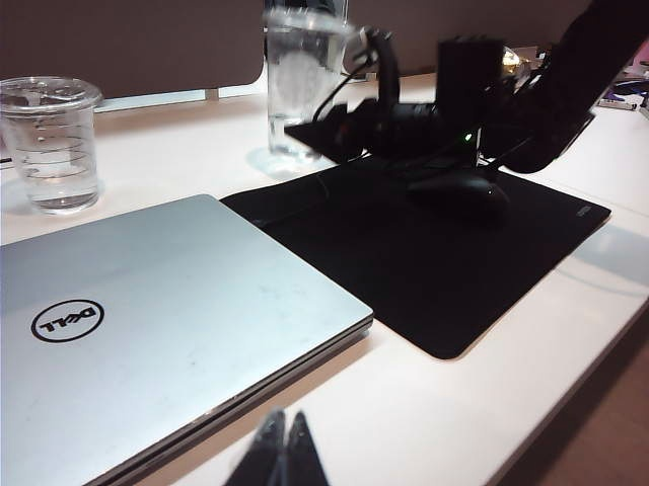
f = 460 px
> Depth to the closed silver laptop at 133,324, please. Measure in centimetres.
29.1 cm
> Point to any coffee cup, then give the depth in centimetres.
296,85, 48.5 cm
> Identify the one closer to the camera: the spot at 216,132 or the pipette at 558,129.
This image doesn't seem to have a pipette in it.
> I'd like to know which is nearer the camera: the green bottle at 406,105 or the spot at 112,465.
This image doesn't seem to have a green bottle in it.
